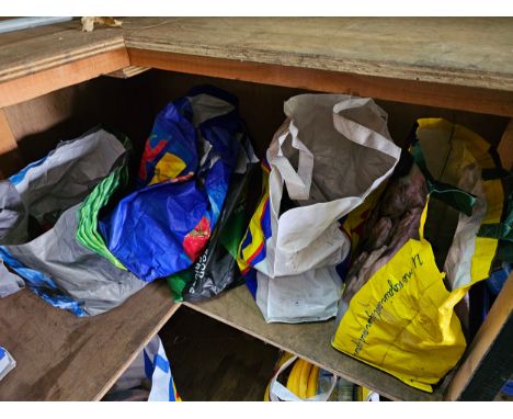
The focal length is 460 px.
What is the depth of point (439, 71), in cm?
57.0
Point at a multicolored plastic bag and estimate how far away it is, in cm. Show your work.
Pixel: (409, 267)
Opposite edges: (387, 370), (459, 126)
Apparent size = √((459 - 387)² + (370 - 126)²) = 254 px
Physical size ≈ 42.8 cm
Distance from the camera = focal length × physical size / apparent size = 460 × 42.8 / 254 = 77.5 cm
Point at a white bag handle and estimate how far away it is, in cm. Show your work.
Pixel: (303, 168)
Opposite edges: (291, 121), (301, 199)
Apparent size = √((301 - 291)² + (199 - 121)²) = 79 px
Physical size ≈ 13.3 cm
Distance from the camera = focal length × physical size / apparent size = 460 × 13.3 / 79 = 77.4 cm
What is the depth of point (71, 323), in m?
0.889
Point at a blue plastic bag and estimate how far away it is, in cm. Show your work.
Pixel: (179, 185)
Opposite edges: (135, 273), (223, 91)
Apparent size = √((223 - 135)² + (273 - 91)²) = 202 px
Physical size ≈ 38.5 cm
Distance from the camera = focal length × physical size / apparent size = 460 × 38.5 / 202 = 87.7 cm
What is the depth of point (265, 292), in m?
0.917
